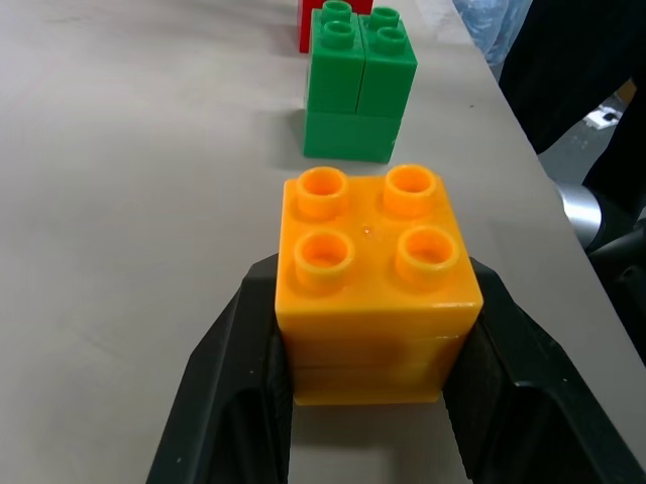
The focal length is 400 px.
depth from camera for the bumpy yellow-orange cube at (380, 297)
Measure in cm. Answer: 6.4cm
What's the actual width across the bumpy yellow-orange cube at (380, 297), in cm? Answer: 3.3cm
